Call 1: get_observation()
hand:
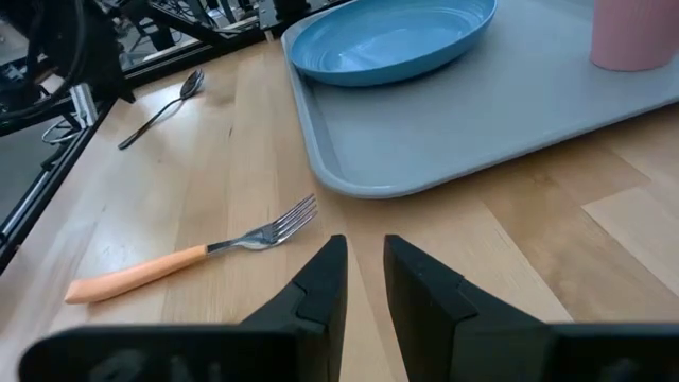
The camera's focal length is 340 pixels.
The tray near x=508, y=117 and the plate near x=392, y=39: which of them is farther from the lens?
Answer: the plate
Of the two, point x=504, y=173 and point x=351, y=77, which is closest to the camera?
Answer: point x=504, y=173
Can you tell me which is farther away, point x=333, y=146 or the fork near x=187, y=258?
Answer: point x=333, y=146
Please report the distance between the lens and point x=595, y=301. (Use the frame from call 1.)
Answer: 6.9 in
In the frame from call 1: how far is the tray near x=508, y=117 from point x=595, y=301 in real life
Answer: 6.5 in
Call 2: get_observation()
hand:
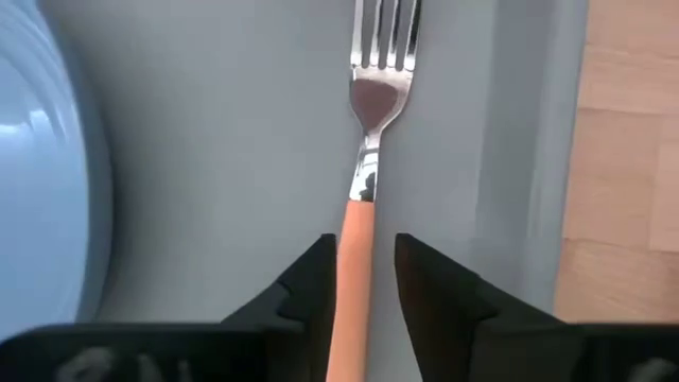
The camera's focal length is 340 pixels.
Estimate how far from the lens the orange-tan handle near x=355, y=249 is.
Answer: 4.9 in
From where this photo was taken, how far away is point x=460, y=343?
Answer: 2.5 in
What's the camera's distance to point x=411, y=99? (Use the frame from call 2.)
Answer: 5.2 in
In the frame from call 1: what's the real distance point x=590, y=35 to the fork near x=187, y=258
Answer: 16.8 in
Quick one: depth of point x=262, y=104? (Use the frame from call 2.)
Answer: 5.5 in
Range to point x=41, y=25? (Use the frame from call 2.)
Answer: 4.6 in
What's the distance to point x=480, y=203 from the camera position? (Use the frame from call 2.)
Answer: 5.0 in
